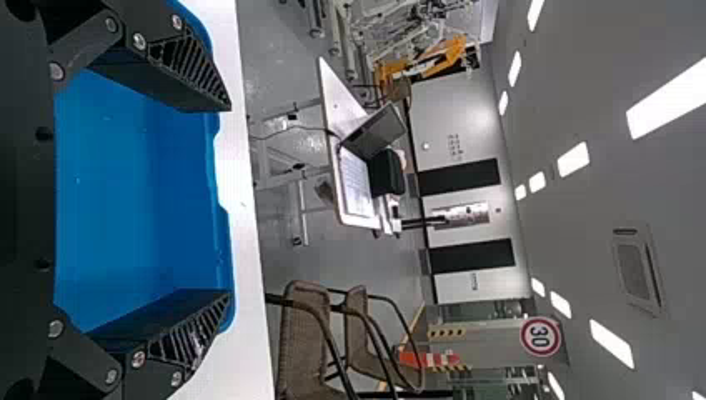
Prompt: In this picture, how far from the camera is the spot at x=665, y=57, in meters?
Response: Approximately 2.725 meters.

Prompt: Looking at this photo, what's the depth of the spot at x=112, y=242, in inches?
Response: That's 12.7 inches.

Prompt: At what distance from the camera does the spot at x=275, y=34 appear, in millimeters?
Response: About 2723 millimeters from the camera.

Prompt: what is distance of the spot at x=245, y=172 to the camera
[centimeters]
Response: About 56.6 centimeters.

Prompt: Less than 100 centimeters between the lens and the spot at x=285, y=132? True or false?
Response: false

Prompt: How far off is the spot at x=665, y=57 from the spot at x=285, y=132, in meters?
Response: It's about 2.917 meters.

